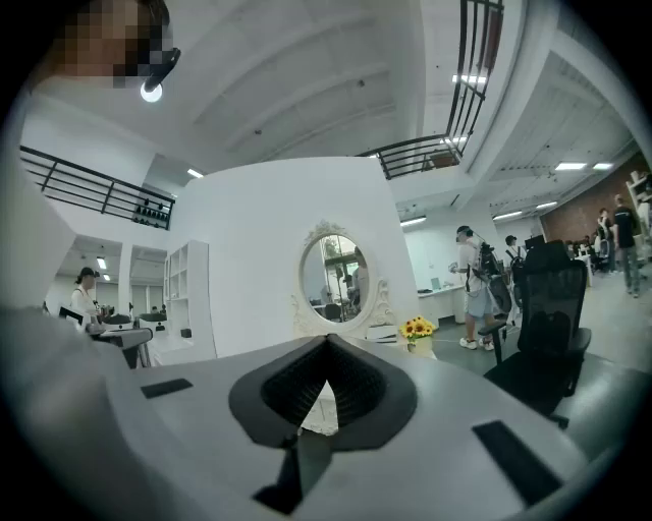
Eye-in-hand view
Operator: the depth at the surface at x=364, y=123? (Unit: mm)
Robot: Approximately 3562 mm.
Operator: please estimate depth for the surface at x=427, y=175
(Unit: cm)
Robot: It's about 223.1 cm away.
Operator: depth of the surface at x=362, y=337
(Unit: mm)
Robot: Looks like 841 mm.
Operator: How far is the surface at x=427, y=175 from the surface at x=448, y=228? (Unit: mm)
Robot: Just about 1852 mm.
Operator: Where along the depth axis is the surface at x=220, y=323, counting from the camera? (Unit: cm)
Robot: 136.4 cm or so.
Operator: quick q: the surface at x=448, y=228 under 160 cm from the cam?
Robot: No
